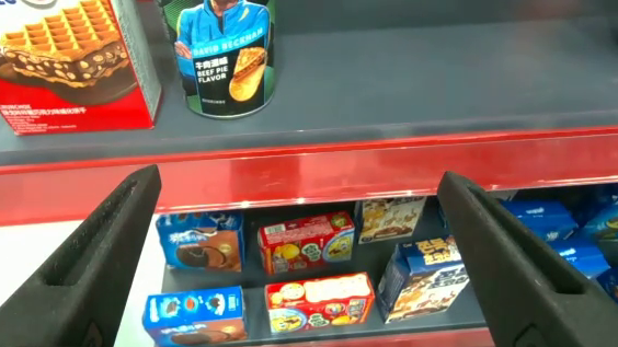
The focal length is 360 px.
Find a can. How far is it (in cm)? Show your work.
Pixel: (220, 29)
Endpoints: (176, 59), (273, 59)
Size in the image = 273 − 176 = 97 px
Physical size ≈ 6.1 cm
Distance from the camera = focal length × physical size ÷ size in the image = 360 × 6.1 ÷ 97 = 22.6 cm
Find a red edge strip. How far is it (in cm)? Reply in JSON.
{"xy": [405, 345], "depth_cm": 54.6}
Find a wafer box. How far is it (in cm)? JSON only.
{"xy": [55, 56], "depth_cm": 20.3}
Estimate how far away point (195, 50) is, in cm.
21.5
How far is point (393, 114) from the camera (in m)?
0.243
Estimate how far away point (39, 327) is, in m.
0.068
